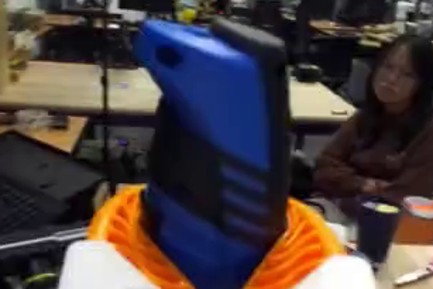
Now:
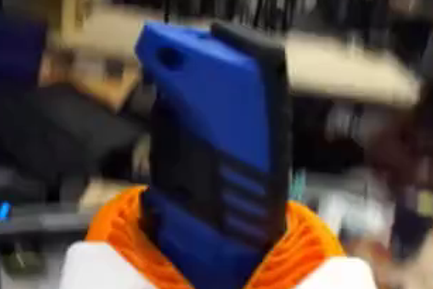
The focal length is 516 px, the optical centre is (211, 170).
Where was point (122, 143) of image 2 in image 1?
[84, 186]
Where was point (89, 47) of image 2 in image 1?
[30, 104]
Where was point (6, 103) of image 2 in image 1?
out of view
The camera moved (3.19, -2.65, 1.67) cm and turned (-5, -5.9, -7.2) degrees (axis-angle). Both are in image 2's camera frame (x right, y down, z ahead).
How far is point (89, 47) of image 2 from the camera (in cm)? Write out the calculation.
Same point in image 1: (30, 104)
Lens distortion: small
With the camera's turn undone = (30, 104) rotated by (5, 5.9, 7.2) degrees = (97, 42)
Shift in x = 97 - 89 = 8 px, too small to triangulate
Depth by eye ≈ 220.8 cm
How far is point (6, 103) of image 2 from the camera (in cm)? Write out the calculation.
Same point in image 1: out of view, so can't triangulate
Depth by eye ≈ 123.1 cm
